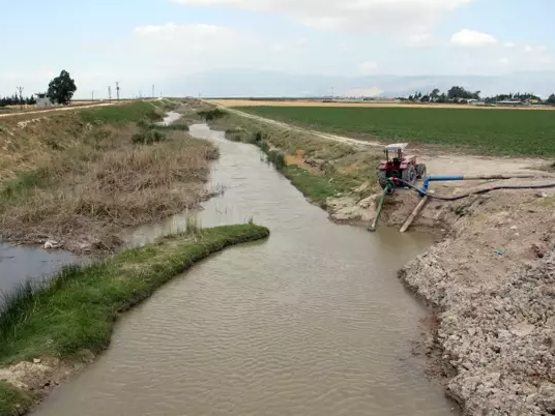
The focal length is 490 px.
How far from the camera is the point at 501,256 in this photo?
14.0 meters

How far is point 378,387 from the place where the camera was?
9987 millimetres

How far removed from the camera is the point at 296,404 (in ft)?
30.9

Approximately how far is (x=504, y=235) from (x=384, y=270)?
3830 millimetres

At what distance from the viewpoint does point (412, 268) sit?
1593 cm

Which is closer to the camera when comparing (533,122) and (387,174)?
(387,174)

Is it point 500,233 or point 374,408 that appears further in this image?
point 500,233

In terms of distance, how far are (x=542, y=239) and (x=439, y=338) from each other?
14.5 ft

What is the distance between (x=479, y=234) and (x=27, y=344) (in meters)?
13.3

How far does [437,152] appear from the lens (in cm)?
3547

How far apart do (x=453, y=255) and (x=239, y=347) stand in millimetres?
7698

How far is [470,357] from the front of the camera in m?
10.3

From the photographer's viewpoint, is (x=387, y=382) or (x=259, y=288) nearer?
(x=387, y=382)

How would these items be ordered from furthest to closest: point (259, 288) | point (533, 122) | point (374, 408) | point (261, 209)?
point (533, 122)
point (261, 209)
point (259, 288)
point (374, 408)

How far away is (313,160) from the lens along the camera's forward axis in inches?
1466

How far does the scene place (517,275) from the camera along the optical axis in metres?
12.3

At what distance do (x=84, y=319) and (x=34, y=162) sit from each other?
22722mm

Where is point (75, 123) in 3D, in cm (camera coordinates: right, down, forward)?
(-1943, -810, 4649)

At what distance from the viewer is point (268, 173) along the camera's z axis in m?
36.1

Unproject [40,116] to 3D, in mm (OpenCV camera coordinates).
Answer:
(-21310, -8253, 43517)

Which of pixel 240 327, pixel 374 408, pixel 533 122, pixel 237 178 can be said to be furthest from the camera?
pixel 533 122

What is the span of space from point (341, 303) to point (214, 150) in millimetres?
30899

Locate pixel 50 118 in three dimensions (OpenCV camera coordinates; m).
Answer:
(-20.21, -7.96, 42.99)
